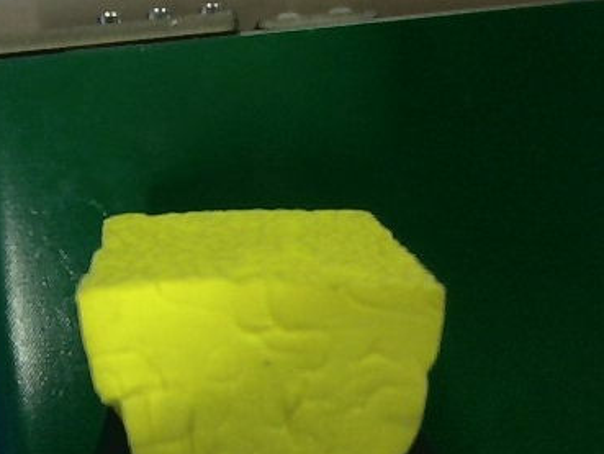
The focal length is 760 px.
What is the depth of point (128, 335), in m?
0.130
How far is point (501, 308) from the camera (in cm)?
20.1
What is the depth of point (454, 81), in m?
0.199
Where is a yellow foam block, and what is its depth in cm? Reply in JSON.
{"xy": [262, 395], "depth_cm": 13.0}
